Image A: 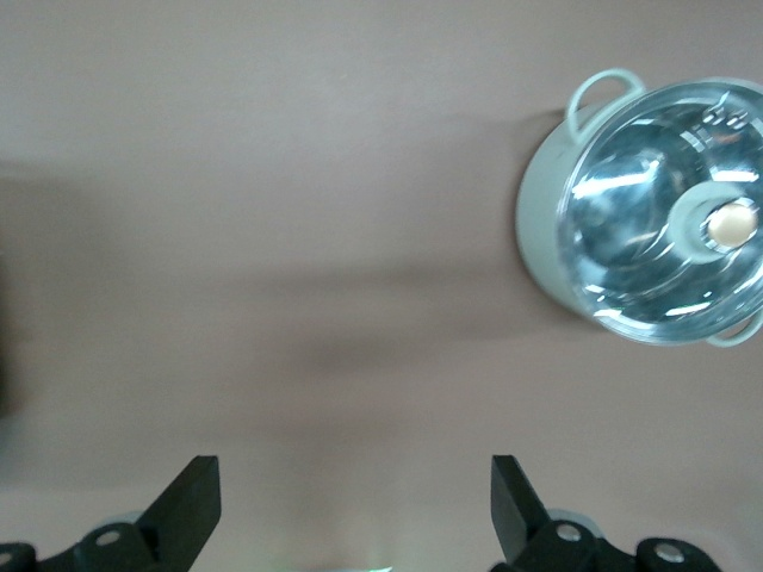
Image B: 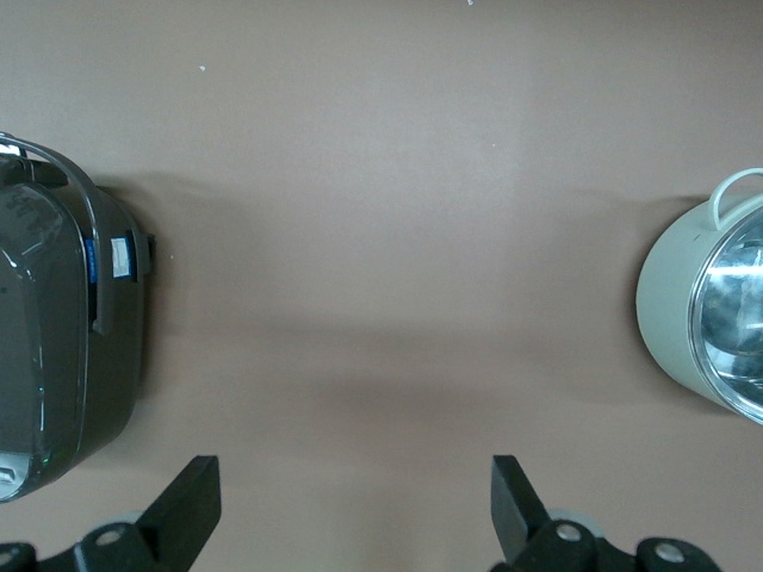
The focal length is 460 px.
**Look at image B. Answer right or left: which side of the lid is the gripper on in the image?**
Right

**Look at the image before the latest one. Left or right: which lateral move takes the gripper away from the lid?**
Left

